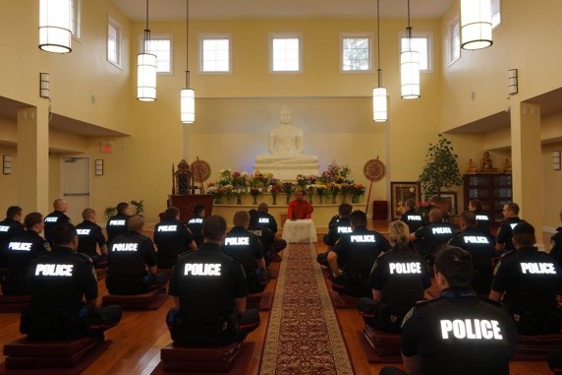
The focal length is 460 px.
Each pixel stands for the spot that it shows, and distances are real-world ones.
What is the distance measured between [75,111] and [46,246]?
6470 mm

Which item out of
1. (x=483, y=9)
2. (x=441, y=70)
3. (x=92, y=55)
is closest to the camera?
(x=483, y=9)

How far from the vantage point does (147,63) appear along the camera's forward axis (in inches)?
322

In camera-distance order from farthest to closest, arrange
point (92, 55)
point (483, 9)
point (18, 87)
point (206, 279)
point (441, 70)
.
point (441, 70)
point (92, 55)
point (18, 87)
point (483, 9)
point (206, 279)

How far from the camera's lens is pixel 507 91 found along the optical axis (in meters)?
9.11

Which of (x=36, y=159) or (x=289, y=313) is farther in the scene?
(x=36, y=159)

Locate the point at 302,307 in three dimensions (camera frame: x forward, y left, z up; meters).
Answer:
(5.00, -0.23, -1.31)

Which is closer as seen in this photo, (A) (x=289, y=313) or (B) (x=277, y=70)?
(A) (x=289, y=313)

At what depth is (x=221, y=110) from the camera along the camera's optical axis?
14.5m

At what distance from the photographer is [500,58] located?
9.43 metres

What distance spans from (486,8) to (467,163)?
961 cm

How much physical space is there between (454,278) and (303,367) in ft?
5.82

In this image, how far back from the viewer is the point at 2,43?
7688 mm

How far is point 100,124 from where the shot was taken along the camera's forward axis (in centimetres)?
1194

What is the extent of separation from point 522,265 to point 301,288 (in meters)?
3.00

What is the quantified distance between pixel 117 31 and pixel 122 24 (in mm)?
296

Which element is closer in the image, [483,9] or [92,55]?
[483,9]

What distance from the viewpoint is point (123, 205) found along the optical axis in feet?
21.7

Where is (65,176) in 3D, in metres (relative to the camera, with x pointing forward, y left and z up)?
(14.17, 6.58, 0.34)

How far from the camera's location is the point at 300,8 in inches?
513

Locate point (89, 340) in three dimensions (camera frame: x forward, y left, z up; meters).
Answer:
(3.66, 1.50, -1.19)

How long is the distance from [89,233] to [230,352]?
3501 millimetres

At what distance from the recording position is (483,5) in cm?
446
